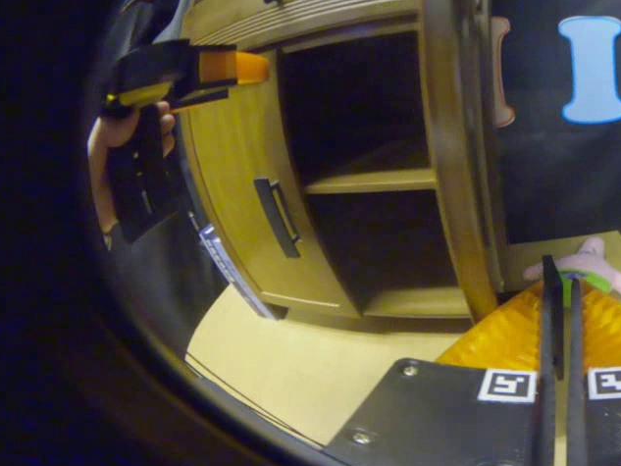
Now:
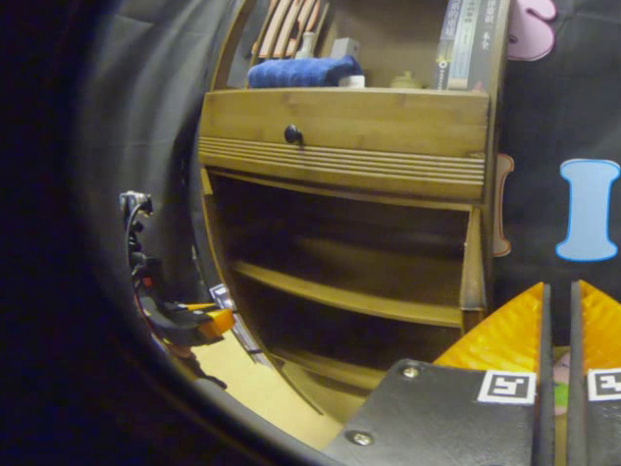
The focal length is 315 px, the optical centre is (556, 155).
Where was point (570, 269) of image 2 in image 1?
[579, 134]
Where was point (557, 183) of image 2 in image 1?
[557, 42]
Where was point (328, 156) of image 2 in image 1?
[308, 4]
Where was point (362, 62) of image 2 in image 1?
out of view
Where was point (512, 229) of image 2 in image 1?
[515, 94]
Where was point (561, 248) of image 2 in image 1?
[568, 110]
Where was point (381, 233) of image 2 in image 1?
[376, 121]
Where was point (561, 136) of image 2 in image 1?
out of view
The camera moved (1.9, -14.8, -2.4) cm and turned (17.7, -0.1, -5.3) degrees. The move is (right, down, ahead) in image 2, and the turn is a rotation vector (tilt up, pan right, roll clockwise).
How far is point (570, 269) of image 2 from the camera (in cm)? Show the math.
In image 1: (579, 134)
Lens distortion: too large to triangulate
Estimated depth ≈ 81.9 cm
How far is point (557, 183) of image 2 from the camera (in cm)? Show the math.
In image 1: (557, 42)
Lens distortion: too large to triangulate
Estimated depth ≈ 81.4 cm
